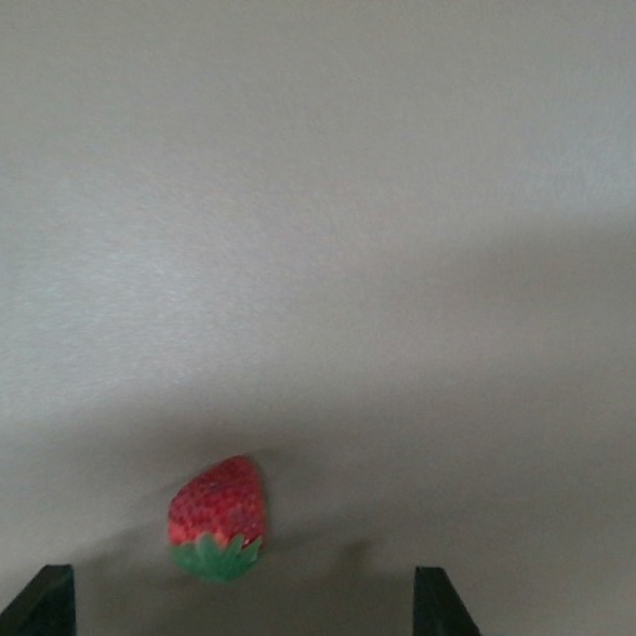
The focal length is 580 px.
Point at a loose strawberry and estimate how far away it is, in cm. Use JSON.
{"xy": [220, 516], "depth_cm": 16.9}
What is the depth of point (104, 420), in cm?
18.6
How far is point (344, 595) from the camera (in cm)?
19.7
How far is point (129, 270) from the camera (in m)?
0.19
